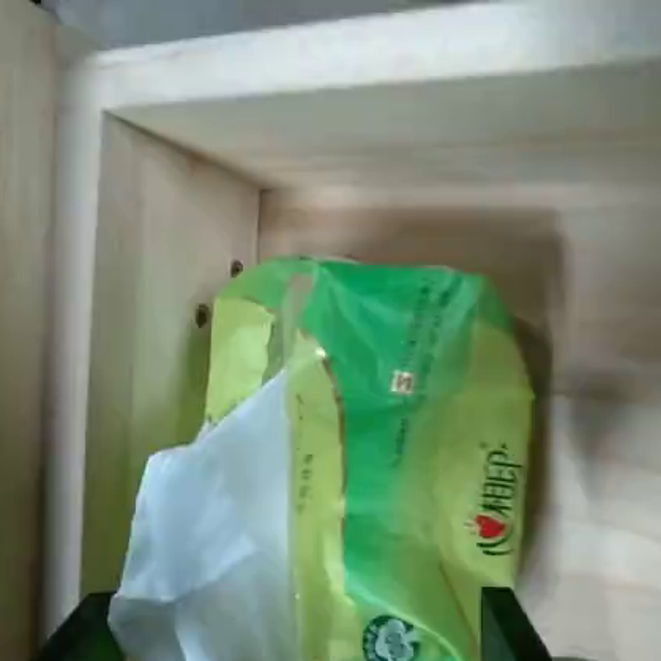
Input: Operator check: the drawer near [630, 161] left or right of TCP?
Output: Right.
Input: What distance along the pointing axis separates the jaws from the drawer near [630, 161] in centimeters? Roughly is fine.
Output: 3 cm.
